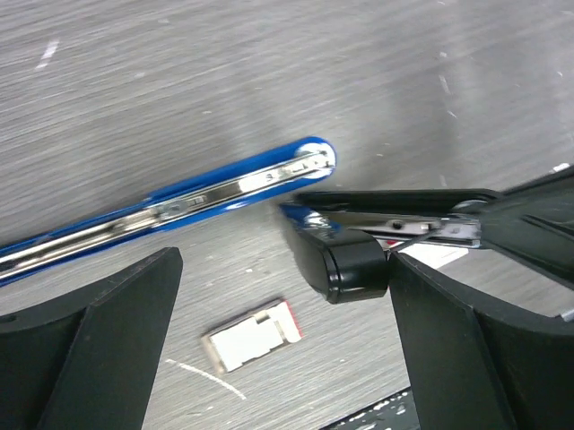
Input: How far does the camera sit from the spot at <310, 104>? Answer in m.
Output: 0.285 m.
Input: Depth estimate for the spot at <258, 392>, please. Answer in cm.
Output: 31.3 cm.
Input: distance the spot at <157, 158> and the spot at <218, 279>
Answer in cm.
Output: 10.8 cm.
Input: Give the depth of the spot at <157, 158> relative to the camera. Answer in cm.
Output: 26.7 cm.
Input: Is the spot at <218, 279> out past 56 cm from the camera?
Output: Nope.
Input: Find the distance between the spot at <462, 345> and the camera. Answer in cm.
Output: 8.5 cm.
